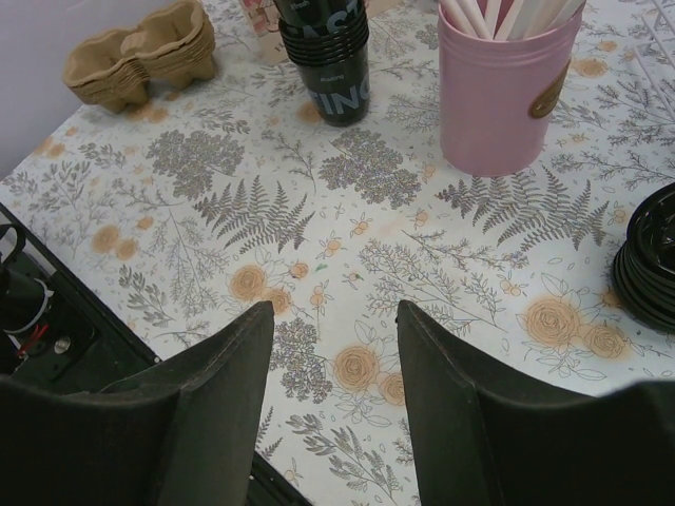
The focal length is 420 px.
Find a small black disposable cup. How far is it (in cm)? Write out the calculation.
Pixel: (339, 86)
Edges: (310, 96), (368, 82)
Size in the image = √((368 − 310)² + (96 − 82)²) = 60 px
Physical size ≈ 6.5 cm
Depth = focal length × physical size / size in the image = 420 × 6.5 / 60 = 45.5 cm
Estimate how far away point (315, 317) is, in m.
0.400
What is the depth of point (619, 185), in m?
0.386
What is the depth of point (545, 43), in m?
0.291
